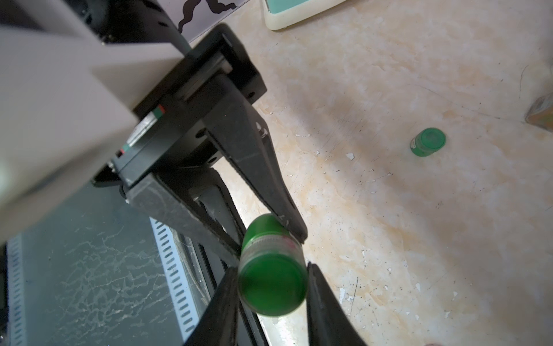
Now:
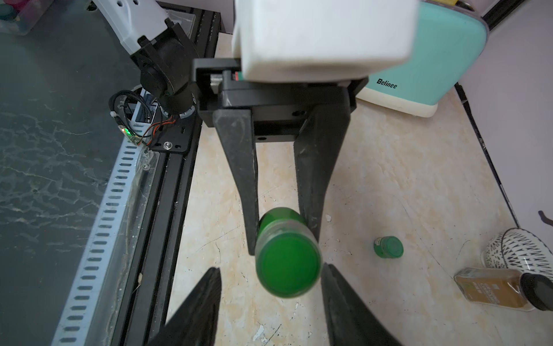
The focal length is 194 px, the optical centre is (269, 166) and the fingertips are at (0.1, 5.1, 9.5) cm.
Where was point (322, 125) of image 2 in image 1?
[220, 132]
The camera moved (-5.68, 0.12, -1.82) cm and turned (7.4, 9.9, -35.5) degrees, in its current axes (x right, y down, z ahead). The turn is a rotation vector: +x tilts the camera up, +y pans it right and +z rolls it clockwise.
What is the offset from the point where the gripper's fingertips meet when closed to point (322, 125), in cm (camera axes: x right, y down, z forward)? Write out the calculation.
Match in image 1: (220, 132)
Lens distortion: small
With the camera's turn undone = (220, 132) rotated by (-7.4, -9.9, 35.5) degrees = (209, 122)
Disparity in x = 209 - 322 = -113 px
Pixels from centre = 209 - 269 = -60 px
Depth = (focal length * move right - pixels from centre * move ahead) / disparity = (194 * (-5.68) - (-60) * (-1.82)) / (-113) = (-1101.92 - 109.2) / (-113) = -1211.12 / (-113) = 10.7 cm
Right of the camera: about 2.9 cm
Down from the camera: about -2.1 cm
From the fingertips = (right, down, depth) - fingertips = (2.9, -2.1, 10.7) - (0.1, 5.1, 9.5) = (2.8, -7.2, 1.2) cm
If I closed now, would that point be between the fingertips? no
